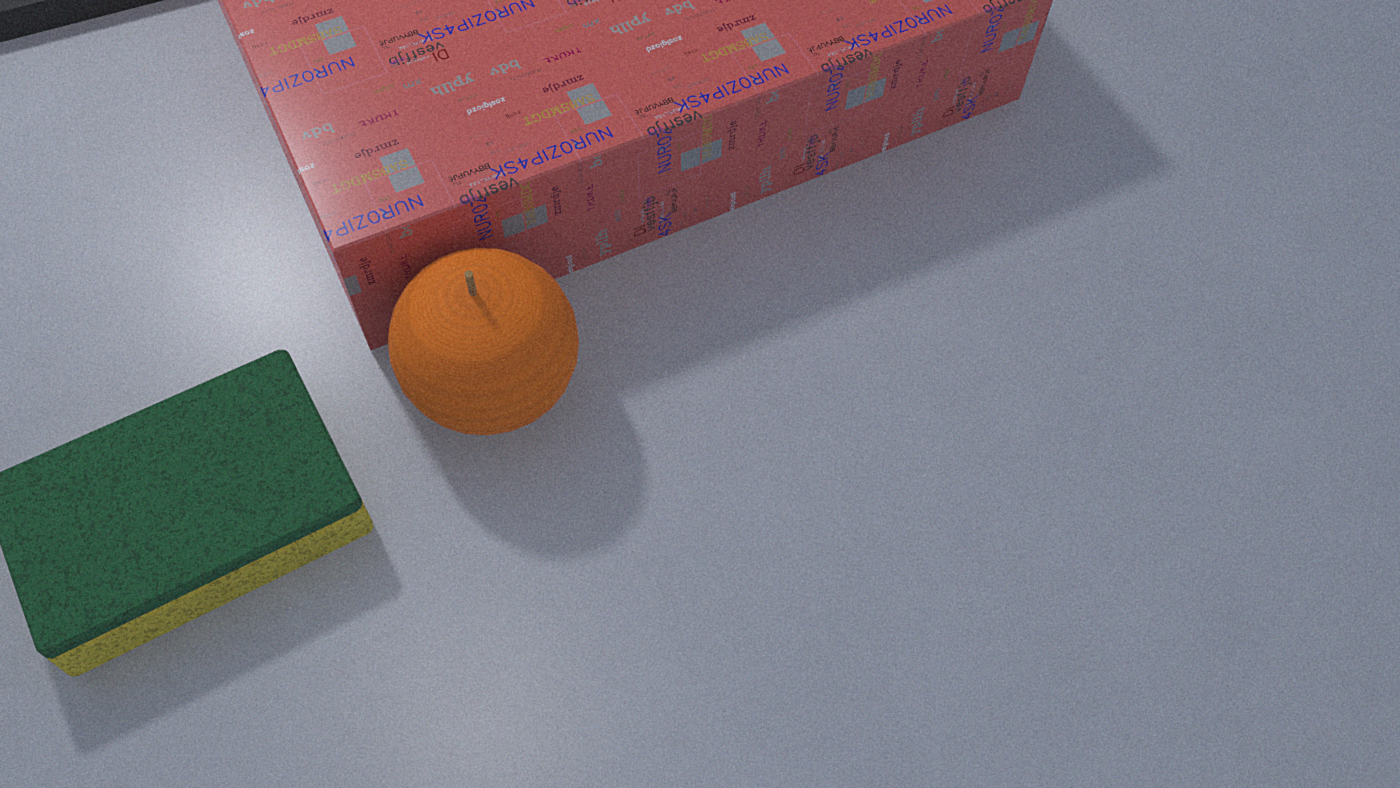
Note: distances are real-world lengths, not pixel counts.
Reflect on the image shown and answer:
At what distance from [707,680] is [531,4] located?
240mm

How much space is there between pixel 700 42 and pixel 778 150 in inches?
1.89

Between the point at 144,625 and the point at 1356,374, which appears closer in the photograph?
the point at 144,625

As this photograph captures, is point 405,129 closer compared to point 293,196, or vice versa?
point 405,129

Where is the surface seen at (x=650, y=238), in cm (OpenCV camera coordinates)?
(-1.8, -5.7, 46.9)

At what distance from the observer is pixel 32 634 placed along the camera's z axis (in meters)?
0.369

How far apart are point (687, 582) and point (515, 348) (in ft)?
0.301

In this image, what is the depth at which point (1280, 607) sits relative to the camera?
15.99 inches

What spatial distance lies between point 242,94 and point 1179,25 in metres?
0.383

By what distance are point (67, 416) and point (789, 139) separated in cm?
26.6

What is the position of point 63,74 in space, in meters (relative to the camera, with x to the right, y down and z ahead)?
(-0.252, -0.127, 0.507)

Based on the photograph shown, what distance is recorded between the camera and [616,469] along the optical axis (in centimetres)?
42.5

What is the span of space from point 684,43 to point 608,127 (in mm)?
46

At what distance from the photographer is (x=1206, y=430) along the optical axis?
1.436 feet

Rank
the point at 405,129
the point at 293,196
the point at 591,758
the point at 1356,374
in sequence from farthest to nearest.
the point at 293,196, the point at 1356,374, the point at 405,129, the point at 591,758

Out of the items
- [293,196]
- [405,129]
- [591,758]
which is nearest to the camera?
[591,758]

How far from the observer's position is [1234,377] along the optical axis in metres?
0.448

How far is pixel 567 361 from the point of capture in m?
0.406

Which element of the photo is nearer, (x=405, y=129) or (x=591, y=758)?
(x=591, y=758)

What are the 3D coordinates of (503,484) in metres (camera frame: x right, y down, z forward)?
(-0.065, 0.030, 0.422)

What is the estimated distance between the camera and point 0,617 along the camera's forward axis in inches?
15.57

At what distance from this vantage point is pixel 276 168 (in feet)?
1.593

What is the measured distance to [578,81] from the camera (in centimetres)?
43.2
